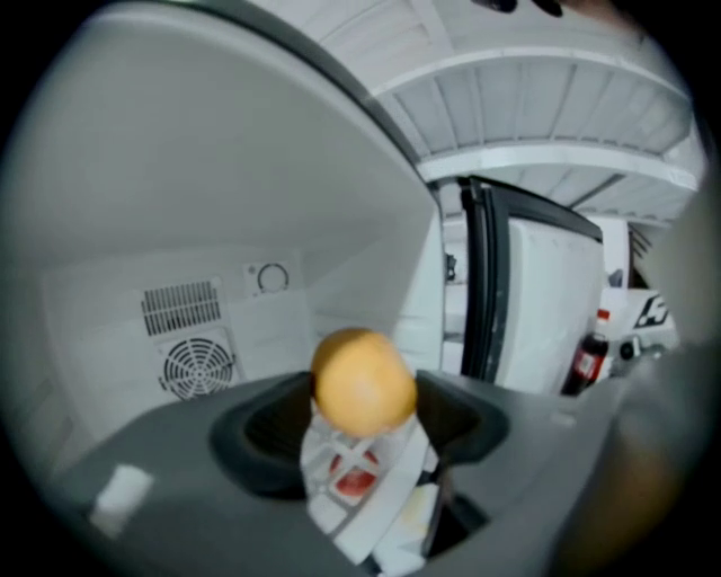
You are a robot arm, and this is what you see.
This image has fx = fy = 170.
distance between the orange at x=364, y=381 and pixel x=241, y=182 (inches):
4.6
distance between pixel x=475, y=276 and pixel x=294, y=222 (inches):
6.8
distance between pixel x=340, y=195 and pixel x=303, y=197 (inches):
0.9
